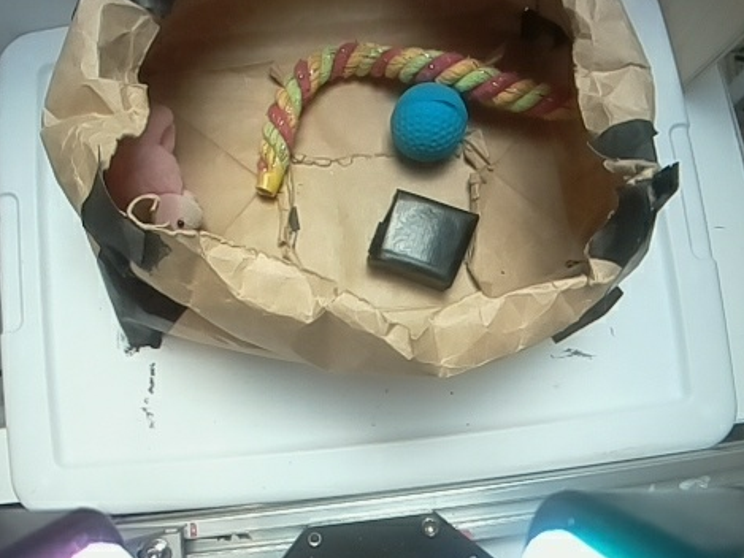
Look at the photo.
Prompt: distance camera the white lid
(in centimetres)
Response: From the viewpoint of this photo, the white lid is 29 centimetres away.

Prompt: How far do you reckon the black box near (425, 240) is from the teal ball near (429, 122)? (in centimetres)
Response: The distance separating the black box and the teal ball is roughly 6 centimetres.

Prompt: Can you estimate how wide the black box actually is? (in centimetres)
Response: The width across the black box works out to 5 centimetres.

